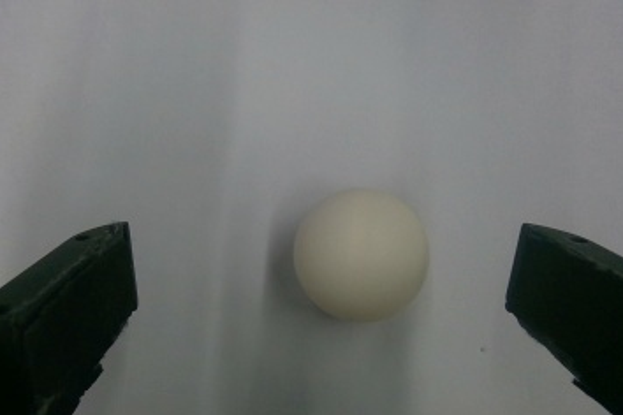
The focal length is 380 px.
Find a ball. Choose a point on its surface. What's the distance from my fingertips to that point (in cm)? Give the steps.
Where the fingertips would meet: at (319, 236), depth: about 11.4 cm
Ball: at (361, 255), depth: about 10.2 cm
Forward = object depth - fingertip depth = 10.2 - 11.4 = -1.2 cm
Right of the fingertips: about 1.0 cm
Down from the fingertips: about 0.4 cm
Straight-line distance = sqrt(forward^2 + right^2 + down^2) = sqrt((-1.2)^2 + 1.0^2 + 0.4^2) = 1.6 cm
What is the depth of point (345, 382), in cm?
13.5
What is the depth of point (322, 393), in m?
0.135
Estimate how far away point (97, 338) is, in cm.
7.1
